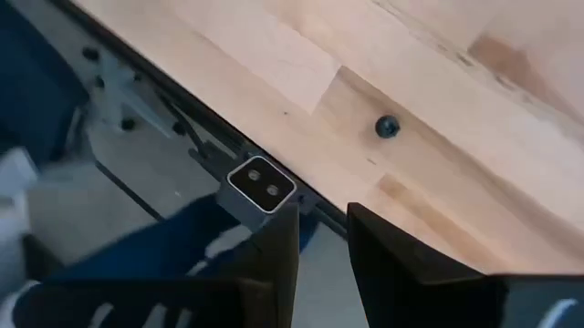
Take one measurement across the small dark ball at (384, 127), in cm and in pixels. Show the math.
True size: about 1.5 cm
Opposite edges: (375, 127), (400, 127)
Size in pixels = 400 - 375 = 25 px
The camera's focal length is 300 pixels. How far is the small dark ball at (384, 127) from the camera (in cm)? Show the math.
Distance = focal length * true size / size in pixels = 300 * 1.5 / 25 = 18.0 cm
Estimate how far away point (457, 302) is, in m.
0.043
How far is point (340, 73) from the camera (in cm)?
19.3
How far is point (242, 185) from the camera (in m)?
0.206
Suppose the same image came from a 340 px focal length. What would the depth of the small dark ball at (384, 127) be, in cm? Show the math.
Distance = focal length * true size / size in pixels = 340 * 1.5 / 25 = 20.4 cm
